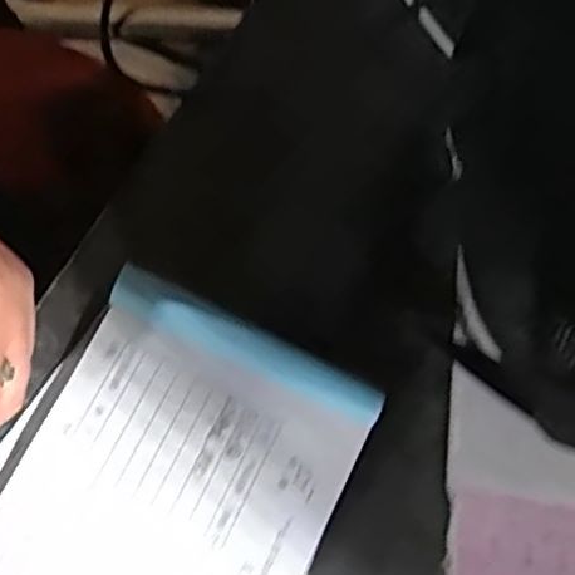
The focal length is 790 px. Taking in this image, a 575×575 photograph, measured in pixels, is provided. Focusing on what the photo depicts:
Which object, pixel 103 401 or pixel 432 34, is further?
pixel 432 34

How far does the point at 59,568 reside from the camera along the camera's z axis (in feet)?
1.036

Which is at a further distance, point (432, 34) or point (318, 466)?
point (432, 34)

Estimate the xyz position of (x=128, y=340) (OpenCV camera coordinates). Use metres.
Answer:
(-0.073, 0.025, 0.356)

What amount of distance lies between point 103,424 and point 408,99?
0.822ft

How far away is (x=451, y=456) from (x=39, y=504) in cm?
18.7

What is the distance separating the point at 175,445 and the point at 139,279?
7.6 centimetres

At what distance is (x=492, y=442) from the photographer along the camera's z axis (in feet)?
1.229

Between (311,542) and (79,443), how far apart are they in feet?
0.357

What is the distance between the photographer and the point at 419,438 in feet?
1.268

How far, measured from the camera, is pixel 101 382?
1.144 feet

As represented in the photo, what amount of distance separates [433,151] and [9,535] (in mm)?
286

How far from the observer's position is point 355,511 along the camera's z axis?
365 millimetres

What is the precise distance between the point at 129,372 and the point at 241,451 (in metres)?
0.061

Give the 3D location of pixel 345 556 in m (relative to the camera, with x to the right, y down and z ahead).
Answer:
(0.025, 0.119, 0.352)

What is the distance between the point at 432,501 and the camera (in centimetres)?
37.3

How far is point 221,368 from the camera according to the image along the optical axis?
14.01 inches

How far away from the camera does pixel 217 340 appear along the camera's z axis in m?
0.355

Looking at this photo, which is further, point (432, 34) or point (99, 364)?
point (432, 34)

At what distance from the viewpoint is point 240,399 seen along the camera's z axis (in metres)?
0.355

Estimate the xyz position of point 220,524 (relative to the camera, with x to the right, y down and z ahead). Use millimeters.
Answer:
(-29, 101, 333)
